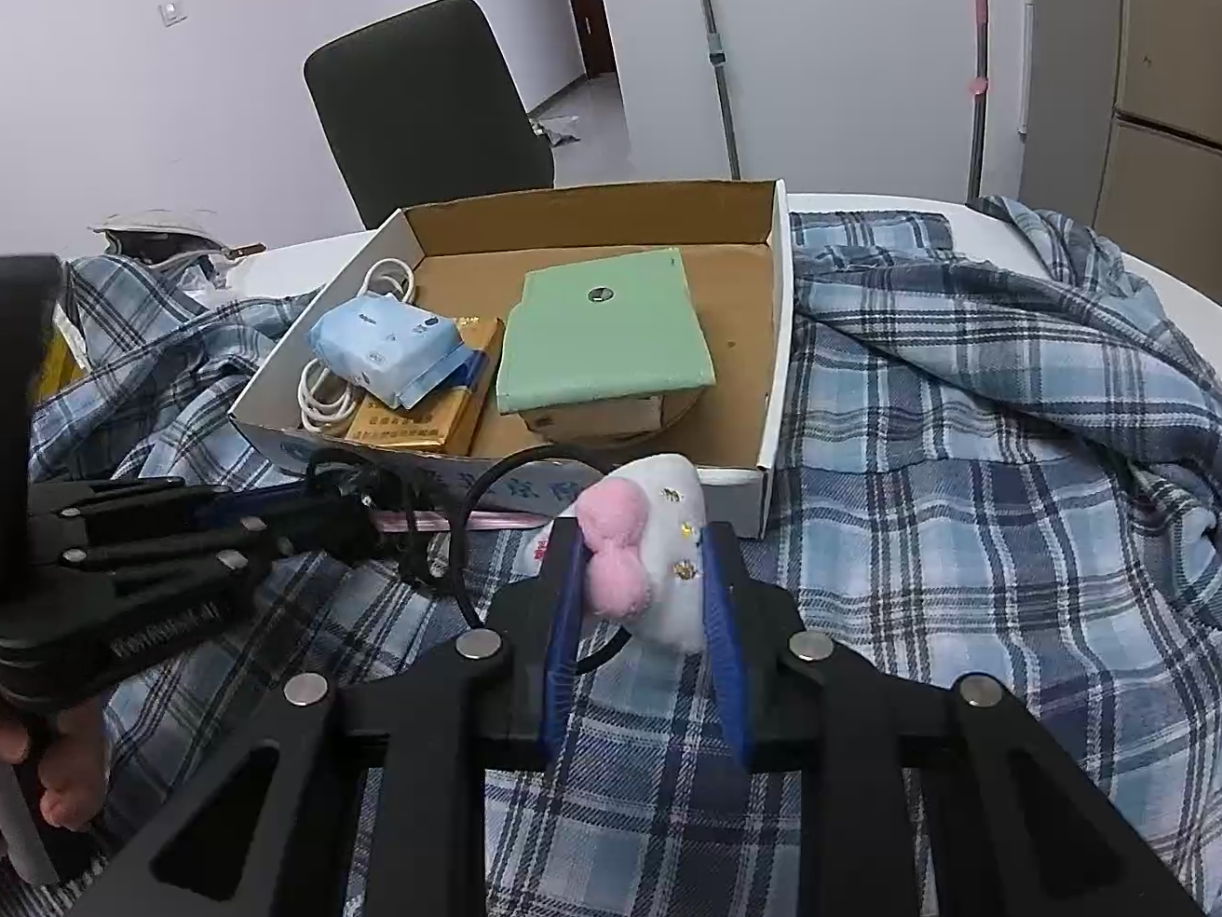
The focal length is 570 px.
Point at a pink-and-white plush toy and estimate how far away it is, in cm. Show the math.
Position in the image: (639, 517)
Endpoints: (634, 461), (634, 636)
Size in pixels = 636 - 461 = 175 px
Actual size ~ 3.9 cm
Distance = focal length * actual size / size in pixels = 570 * 3.9 / 175 = 12.7 cm
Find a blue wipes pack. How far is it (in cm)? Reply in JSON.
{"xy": [396, 349], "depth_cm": 22.1}
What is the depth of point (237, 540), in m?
0.137
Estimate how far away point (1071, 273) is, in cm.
24.9
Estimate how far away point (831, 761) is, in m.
0.054
